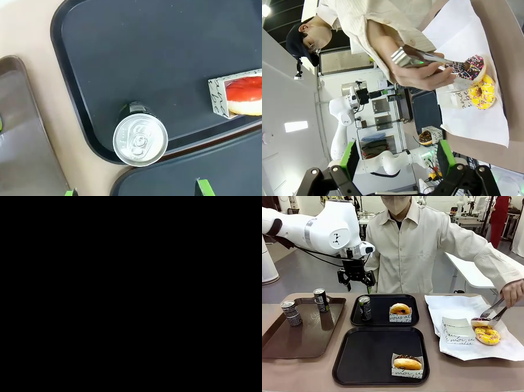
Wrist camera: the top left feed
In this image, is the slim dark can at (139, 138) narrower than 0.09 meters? yes
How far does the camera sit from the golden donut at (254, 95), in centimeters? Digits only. 21.0
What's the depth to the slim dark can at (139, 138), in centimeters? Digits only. 19.3
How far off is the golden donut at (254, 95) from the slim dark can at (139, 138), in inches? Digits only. 5.8
